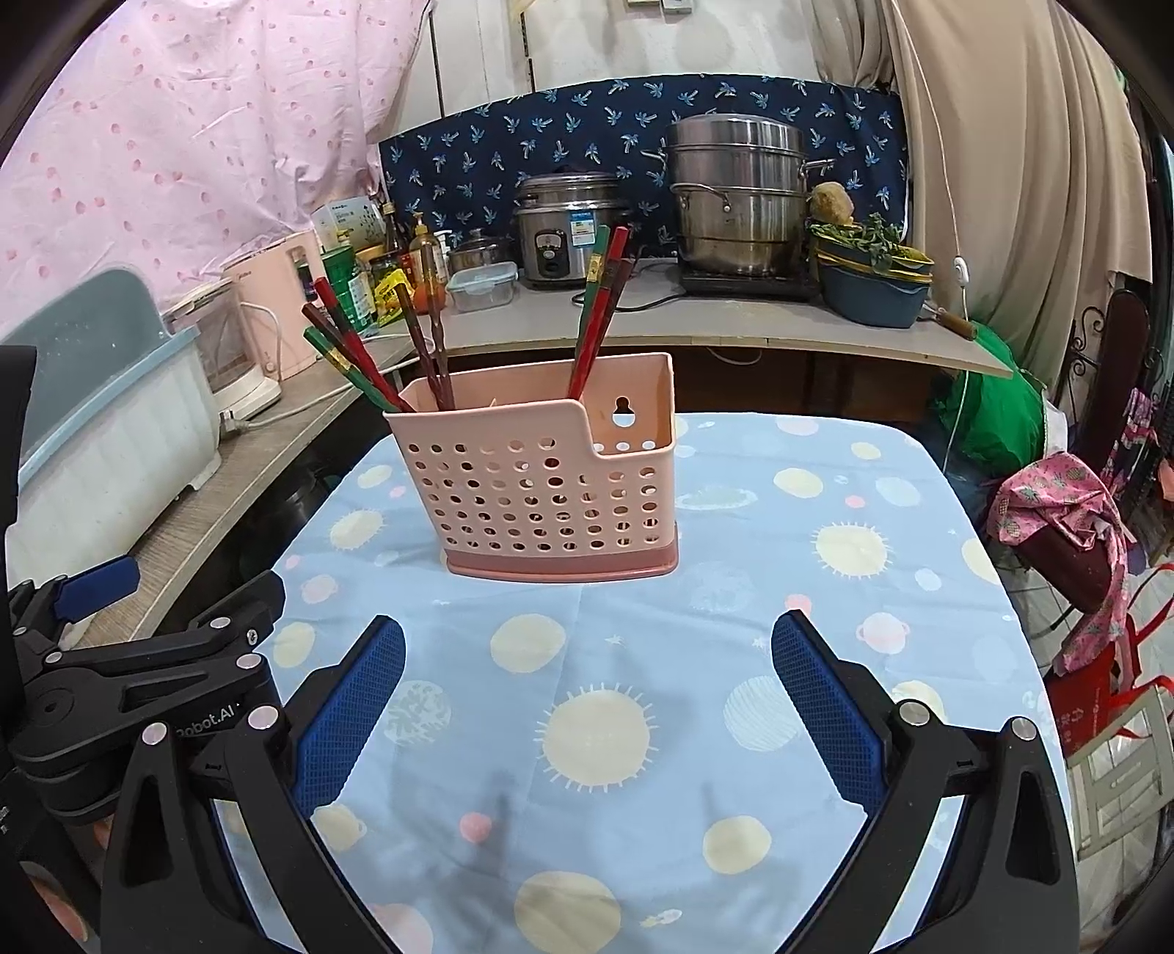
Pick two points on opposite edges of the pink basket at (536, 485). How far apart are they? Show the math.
Actual span ≈ 15.9 cm
Opposite edges: (526, 364), (545, 581)
Apparent span = √((545 − 526)² + (581 − 364)²) = 218 px
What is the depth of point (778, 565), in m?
0.319
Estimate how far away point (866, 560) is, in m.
0.305
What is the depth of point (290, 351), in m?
0.643
